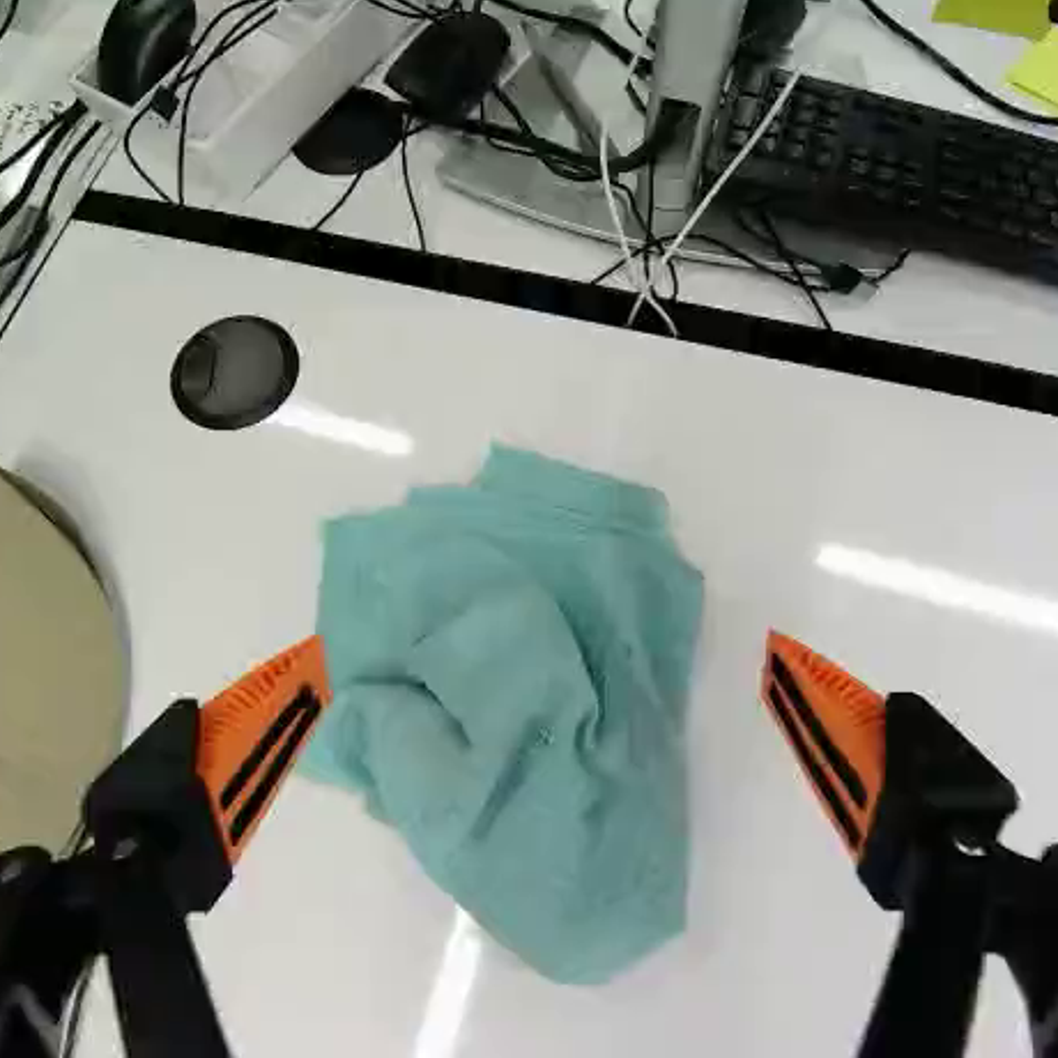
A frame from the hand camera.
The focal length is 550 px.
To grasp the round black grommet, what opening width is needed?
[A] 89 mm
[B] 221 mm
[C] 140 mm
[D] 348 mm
A
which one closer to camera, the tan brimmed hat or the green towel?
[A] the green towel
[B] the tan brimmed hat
A
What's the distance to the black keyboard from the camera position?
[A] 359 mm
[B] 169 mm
A
